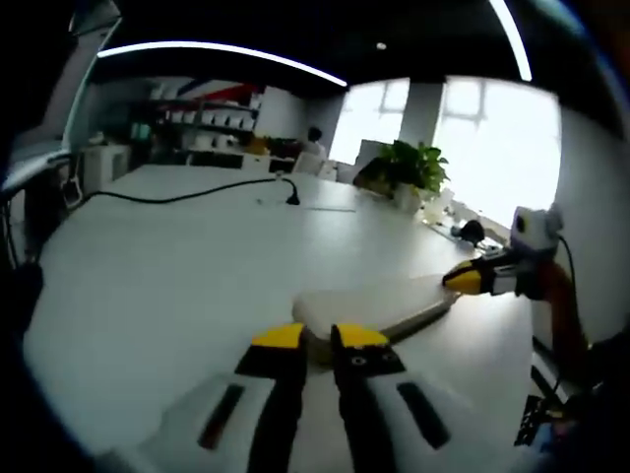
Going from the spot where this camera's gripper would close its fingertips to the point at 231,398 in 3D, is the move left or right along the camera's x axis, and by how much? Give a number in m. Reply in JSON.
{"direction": "left", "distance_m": 0.025}

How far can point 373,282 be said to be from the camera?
0.853ft

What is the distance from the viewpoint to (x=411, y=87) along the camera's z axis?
7.866 ft

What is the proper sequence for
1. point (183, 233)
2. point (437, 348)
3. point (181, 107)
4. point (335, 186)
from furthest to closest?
1. point (181, 107)
2. point (335, 186)
3. point (183, 233)
4. point (437, 348)

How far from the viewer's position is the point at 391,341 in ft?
0.53

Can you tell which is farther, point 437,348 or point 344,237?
point 344,237

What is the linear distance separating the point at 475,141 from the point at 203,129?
16.430 feet

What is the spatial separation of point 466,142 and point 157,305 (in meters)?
2.85

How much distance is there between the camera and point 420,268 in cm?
33.9

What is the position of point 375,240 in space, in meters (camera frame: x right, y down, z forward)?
(0.113, 0.018, 0.418)

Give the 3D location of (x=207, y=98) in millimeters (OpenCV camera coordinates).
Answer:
(-2576, -3031, 3395)

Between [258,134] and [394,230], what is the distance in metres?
4.72

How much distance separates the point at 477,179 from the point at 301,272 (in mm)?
2503

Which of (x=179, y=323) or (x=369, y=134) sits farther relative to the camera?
(x=369, y=134)

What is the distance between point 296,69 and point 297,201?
4.56 metres

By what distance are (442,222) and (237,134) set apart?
15.190 ft

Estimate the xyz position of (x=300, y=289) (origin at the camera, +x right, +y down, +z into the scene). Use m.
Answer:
(-0.021, 0.060, 0.212)

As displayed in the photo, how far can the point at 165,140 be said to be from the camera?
294.0cm

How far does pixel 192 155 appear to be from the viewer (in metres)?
2.87

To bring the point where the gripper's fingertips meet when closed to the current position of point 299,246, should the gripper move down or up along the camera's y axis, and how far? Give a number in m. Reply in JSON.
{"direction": "up", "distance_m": 0.028}

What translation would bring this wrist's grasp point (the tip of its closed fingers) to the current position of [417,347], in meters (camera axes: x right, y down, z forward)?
(0.095, 0.059, 0.033)

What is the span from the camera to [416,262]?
1.189ft

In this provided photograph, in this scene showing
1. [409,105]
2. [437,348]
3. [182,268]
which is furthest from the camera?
[409,105]

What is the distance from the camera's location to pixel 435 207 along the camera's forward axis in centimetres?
87.0

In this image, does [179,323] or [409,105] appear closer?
[179,323]

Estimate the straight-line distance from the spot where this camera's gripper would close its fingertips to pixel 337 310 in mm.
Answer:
25

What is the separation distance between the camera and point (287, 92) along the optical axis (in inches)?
167.54
